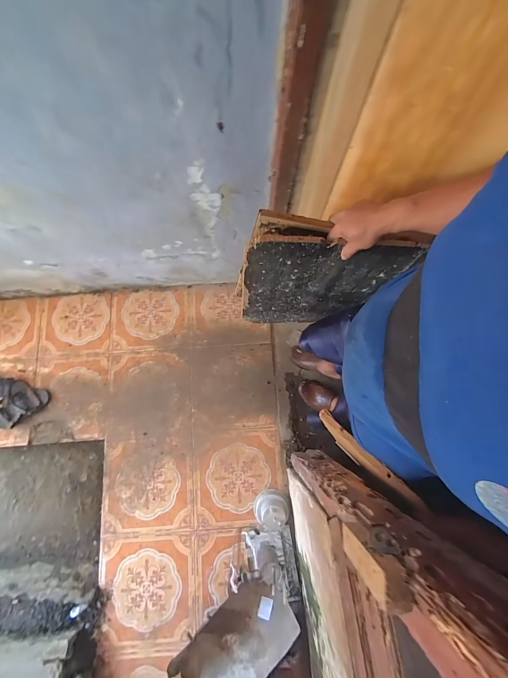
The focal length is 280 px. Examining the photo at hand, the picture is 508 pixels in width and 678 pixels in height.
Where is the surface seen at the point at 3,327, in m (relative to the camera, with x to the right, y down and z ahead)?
(-1.269, -0.057, 1.416)

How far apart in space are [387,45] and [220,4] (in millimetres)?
295

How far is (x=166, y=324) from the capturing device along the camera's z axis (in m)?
1.440

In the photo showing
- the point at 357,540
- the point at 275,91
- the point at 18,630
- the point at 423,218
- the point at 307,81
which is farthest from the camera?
the point at 18,630

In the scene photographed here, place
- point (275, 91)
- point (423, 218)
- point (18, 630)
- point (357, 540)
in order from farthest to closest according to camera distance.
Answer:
point (18, 630) → point (275, 91) → point (423, 218) → point (357, 540)

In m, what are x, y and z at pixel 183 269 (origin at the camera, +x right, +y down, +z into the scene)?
(-0.331, -0.321, 1.319)

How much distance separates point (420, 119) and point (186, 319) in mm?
1170

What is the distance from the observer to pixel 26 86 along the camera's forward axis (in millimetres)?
552

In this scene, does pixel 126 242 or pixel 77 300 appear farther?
pixel 77 300

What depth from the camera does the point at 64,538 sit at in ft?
4.077

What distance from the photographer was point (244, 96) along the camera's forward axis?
0.661 m

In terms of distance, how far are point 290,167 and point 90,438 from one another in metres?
1.373

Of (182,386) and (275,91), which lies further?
(182,386)

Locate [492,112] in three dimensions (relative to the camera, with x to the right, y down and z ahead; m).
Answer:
(0.363, -0.345, 0.445)

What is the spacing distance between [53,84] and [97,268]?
2.475 ft

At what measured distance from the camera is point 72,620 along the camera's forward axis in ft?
3.606

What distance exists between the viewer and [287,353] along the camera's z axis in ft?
4.609

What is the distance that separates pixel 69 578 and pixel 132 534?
0.302m

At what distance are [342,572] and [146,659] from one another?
1138mm

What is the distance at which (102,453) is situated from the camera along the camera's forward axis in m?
1.312

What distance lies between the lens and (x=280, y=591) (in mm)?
1086

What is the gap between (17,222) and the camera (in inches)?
36.23

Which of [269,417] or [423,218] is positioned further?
[269,417]
